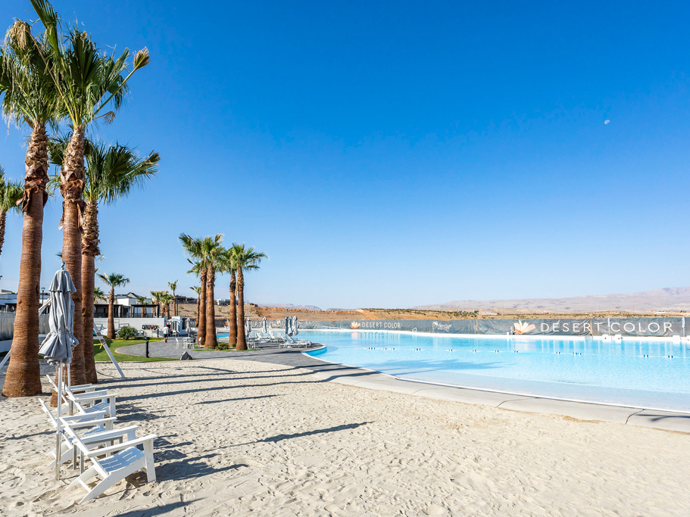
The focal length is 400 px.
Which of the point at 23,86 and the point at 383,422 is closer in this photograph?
the point at 383,422

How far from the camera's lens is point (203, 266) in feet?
92.3

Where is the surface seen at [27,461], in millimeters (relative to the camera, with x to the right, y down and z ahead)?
(-4338, 2779, 5463)

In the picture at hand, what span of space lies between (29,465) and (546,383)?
48.9 ft

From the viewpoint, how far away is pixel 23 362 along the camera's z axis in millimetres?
9922

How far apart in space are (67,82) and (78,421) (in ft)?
29.2

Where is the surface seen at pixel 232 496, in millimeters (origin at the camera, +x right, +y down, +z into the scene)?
(-1275, 2709, 4548)

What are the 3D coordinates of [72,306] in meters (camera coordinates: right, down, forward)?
(-4.37, 0.77, 6.41)

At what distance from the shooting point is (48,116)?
35.2 ft

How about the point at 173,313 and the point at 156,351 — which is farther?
the point at 173,313

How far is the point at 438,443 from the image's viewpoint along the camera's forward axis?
673 cm

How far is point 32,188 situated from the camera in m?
10.2

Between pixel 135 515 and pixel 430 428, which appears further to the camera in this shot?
pixel 430 428

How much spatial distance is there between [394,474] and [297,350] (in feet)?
69.4

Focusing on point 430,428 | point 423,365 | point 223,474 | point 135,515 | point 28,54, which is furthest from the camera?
point 423,365

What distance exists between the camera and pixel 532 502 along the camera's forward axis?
14.7ft

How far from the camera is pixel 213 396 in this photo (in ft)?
35.0

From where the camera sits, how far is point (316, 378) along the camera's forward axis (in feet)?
47.0

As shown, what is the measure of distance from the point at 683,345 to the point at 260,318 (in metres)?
65.7

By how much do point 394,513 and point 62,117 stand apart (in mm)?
13076

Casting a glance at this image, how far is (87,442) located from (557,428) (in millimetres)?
7776

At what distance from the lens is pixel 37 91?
10.3 meters

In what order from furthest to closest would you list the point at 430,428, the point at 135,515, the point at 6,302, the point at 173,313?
1. the point at 173,313
2. the point at 6,302
3. the point at 430,428
4. the point at 135,515
